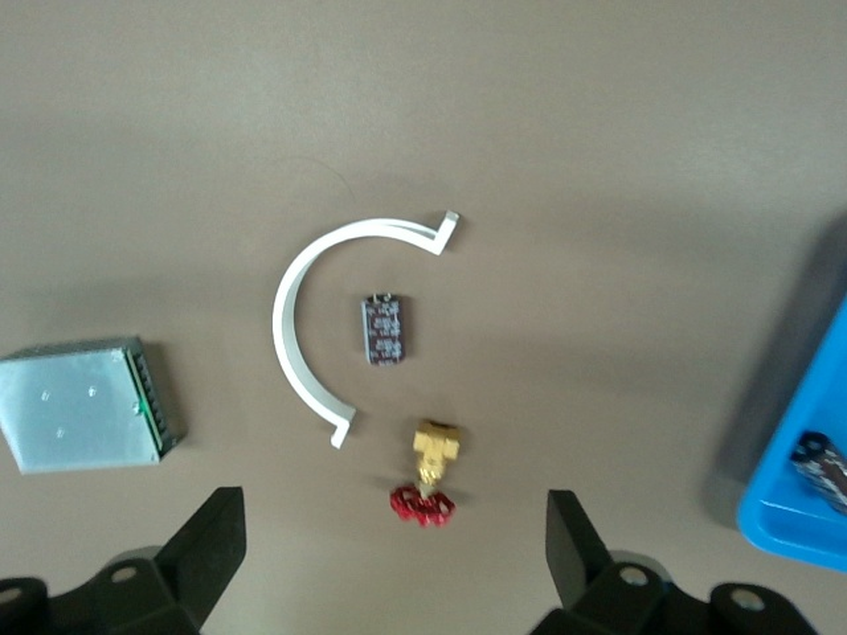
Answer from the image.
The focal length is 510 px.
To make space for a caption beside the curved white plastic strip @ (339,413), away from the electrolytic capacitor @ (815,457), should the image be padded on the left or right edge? left
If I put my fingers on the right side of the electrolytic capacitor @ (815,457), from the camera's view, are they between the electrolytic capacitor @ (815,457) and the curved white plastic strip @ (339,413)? no
